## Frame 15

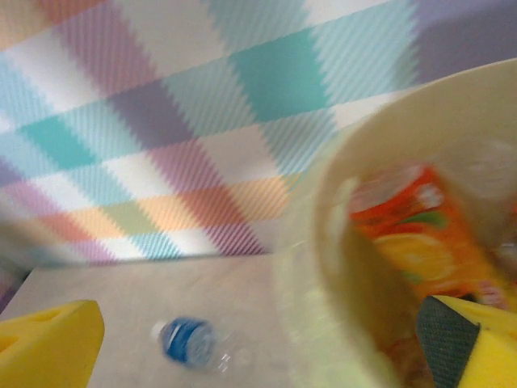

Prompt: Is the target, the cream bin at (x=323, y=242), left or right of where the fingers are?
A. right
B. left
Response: A

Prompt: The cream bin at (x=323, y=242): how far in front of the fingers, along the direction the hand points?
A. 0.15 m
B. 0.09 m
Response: B

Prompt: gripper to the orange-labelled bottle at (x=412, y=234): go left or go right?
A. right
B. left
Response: A

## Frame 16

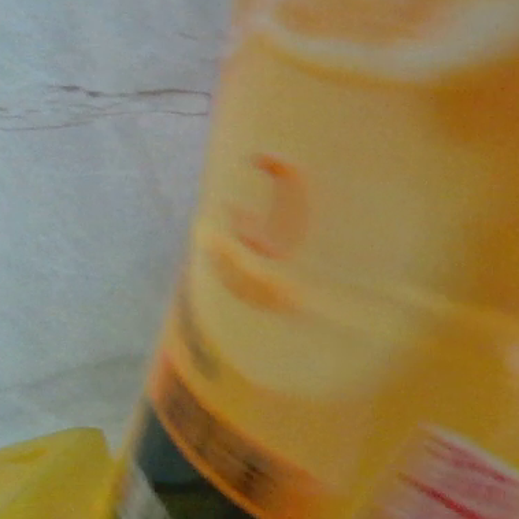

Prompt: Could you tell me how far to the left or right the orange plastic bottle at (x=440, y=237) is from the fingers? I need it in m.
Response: 0.02 m to the right.

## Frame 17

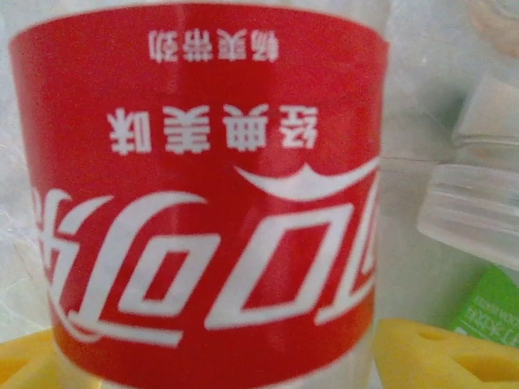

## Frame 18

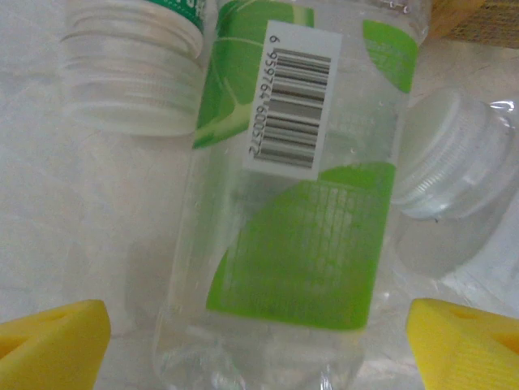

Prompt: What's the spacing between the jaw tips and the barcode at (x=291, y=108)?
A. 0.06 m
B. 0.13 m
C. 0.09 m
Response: A

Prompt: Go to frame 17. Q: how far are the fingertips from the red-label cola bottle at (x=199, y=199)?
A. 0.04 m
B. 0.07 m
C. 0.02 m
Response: B

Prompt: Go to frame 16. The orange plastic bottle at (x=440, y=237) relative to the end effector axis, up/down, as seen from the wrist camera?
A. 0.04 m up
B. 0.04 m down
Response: A

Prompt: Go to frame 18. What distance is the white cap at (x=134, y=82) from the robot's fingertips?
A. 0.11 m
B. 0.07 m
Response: B

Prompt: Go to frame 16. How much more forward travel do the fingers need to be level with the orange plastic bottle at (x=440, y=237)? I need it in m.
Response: 0.01 m.

